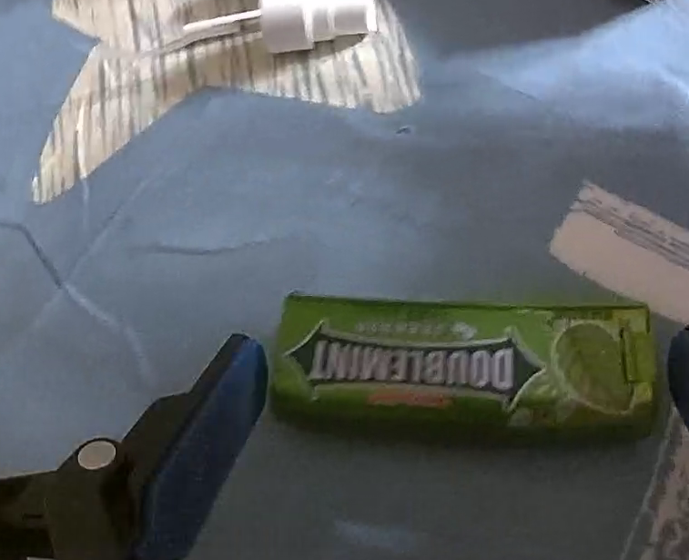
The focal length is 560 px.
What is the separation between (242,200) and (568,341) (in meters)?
0.098

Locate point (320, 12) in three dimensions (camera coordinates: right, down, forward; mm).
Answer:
(-10, -85, 166)

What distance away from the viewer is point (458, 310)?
0.368 ft

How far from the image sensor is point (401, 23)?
177 mm

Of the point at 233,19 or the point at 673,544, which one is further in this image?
the point at 233,19

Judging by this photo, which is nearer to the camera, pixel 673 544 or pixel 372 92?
pixel 673 544

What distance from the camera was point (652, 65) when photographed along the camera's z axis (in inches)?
5.84

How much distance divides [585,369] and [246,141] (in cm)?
11.9

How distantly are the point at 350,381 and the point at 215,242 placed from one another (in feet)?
0.214

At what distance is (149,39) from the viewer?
0.668ft

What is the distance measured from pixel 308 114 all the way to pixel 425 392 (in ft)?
0.323

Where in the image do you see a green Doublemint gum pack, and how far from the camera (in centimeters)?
(467,371), 10.7 centimeters

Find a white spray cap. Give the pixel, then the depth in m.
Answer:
[308, 17], 0.166 m

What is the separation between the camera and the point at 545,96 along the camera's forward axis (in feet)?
0.499

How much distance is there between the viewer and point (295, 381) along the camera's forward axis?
11.6cm

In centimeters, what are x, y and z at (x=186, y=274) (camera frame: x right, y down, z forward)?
(-4.5, 0.0, 15.5)

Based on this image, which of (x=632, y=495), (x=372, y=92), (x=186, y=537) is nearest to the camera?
(x=186, y=537)

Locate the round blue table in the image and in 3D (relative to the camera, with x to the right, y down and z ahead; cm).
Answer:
[262,199], at (-2.4, -2.2, 15.9)

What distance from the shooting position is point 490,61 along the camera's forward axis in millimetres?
163

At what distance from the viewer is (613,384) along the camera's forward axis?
100mm
